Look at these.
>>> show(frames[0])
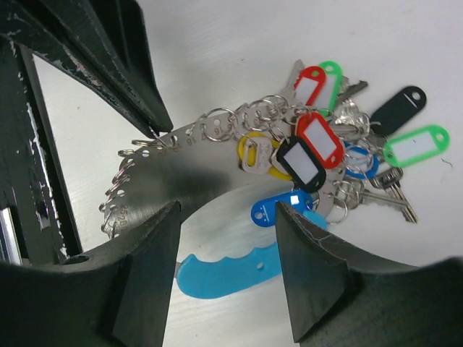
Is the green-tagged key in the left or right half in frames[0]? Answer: right
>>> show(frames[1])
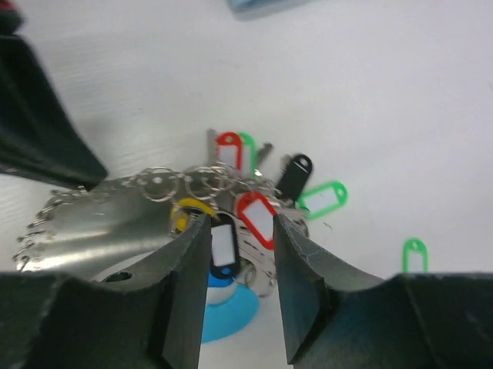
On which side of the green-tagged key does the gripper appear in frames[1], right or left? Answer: left
